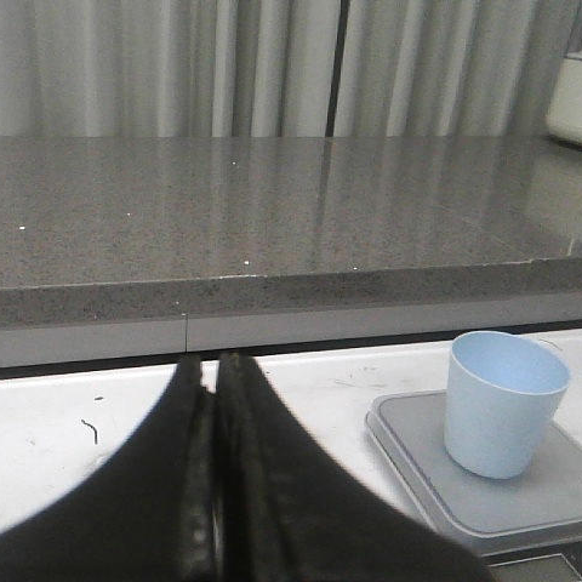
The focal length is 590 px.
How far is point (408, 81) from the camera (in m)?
1.188
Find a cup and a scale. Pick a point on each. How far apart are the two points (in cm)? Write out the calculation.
Cup: at (495, 421), depth ~ 39.5 cm
Scale: at (536, 524), depth ~ 39.0 cm
Gap in the image plane ~ 7.0 cm
Depth gap = 39.5 - 39.0 = 0.5 cm
Distance = sqrt(gap in the image plane**2 + depth gap**2) = sqrt(7.0**2 + 0.5**2) = 7.0 cm
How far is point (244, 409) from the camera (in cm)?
9.4
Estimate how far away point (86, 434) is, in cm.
50.4
